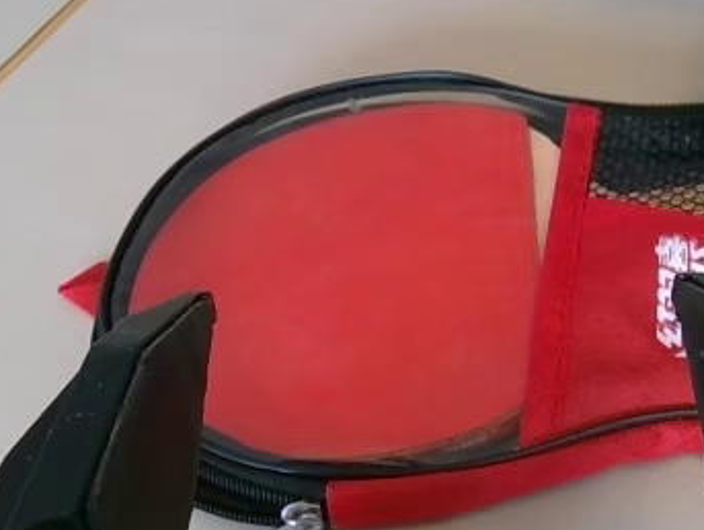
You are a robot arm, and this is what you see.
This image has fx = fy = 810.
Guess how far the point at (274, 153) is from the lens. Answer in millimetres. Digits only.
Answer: 324
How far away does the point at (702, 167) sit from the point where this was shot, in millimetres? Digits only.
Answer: 266
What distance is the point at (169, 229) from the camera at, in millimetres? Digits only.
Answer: 311
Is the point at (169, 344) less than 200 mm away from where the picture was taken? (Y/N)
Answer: Y
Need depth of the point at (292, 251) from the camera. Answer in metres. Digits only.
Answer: 0.291
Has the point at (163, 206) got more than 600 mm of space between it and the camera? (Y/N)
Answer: N
